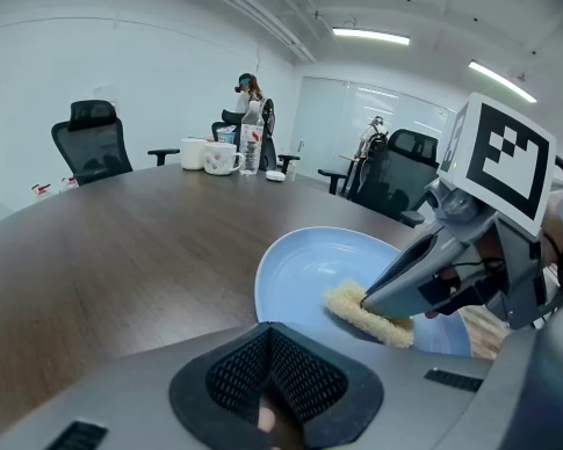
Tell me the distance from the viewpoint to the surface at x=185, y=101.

208.2 cm.

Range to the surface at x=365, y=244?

26.3 cm.

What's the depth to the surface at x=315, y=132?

439.0 cm.

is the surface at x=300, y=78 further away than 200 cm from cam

Yes.

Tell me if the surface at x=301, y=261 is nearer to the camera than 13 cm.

No.

